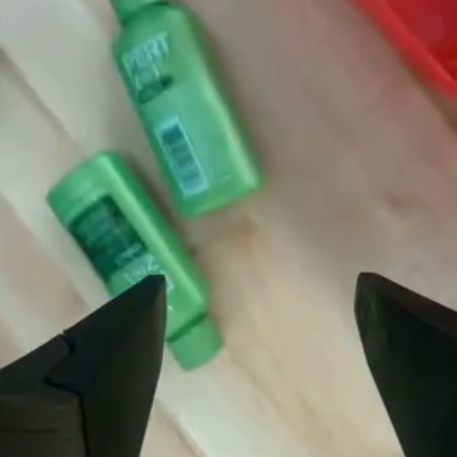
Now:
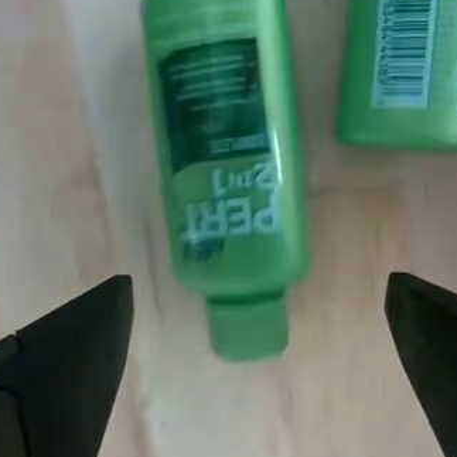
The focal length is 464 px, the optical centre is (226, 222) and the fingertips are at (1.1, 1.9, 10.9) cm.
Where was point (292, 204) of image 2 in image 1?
[178, 267]
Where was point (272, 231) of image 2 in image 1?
[172, 289]
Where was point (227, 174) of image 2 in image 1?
[131, 272]
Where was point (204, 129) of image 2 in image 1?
[108, 253]
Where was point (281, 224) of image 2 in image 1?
[176, 282]
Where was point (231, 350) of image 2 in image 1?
[190, 363]
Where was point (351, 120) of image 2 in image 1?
[185, 207]
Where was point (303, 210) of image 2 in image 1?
[190, 264]
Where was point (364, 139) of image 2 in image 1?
[202, 210]
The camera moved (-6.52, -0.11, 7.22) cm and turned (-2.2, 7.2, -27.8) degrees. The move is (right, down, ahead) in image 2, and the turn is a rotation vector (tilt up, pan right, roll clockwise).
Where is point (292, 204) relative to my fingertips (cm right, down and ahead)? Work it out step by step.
Match in image 1: (178, 267)
Lens distortion: small
With the camera's turn undone = (178, 267) rotated by (2.2, -7.2, 27.8) degrees = (109, 208)
Parallax in x = 109 − 292 = -183 px
Pixels from centre = 109 − 226 = -117 px
Depth = (focal length × move right − pixels from centre × move ahead) ÷ parallax = (464 × (-6.52) − (-117) × 7.22) ÷ (-183) = (-3025.28 − (-844.74)) ÷ (-183) = -2180.54 ÷ (-183) = 11.9 cm
Right of the camera = (x − centre x) × depth ÷ focal length = (292 − 226) × 11.9 ÷ 464 = 1.7 cm
Down from the camera = (y − centre y) × depth ÷ focal length = (204 − 222) × 11.9 ÷ 464 = -0.5 cm
From the fingertips = (right, down, depth) − fingertips = (1.7, -0.5, 11.9) − (1.1, 1.9, 10.9) = (0.6, -2.4, 1.0) cm
Would closing now pinch that exact spot? no
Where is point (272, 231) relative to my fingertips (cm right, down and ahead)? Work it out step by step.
Match in image 1: (172, 289)
Lens distortion: small
With the camera's turn undone = (172, 289) rotated by (2.2, -7.2, 27.8) degrees = (93, 225)
Parallax in x = 93 − 272 = -179 px
Pixels from centre = 93 − 226 = -133 px
Depth = (focal length × move right − pixels from centre × move ahead) ÷ parallax = (464 × (-6.52) − (-133) × 7.22) ÷ (-179) = (-3025.28 − (-960.26)) ÷ (-179) = -2065.02 ÷ (-179) = 11.5 cm
Right of the camera = (x − centre x) × depth ÷ focal length = (272 − 226) × 11.5 ÷ 464 = 1.1 cm
Down from the camera = (y − centre y) × depth ÷ focal length = (231 − 222) × 11.5 ÷ 464 = 0.2 cm
From the fingertips = (right, down, depth) − fingertips = (1.1, 0.2, 11.5) − (1.1, 1.9, 10.9) = (0.0, -1.7, 0.6) cm
Would closing now pinch that exact spot? maybe
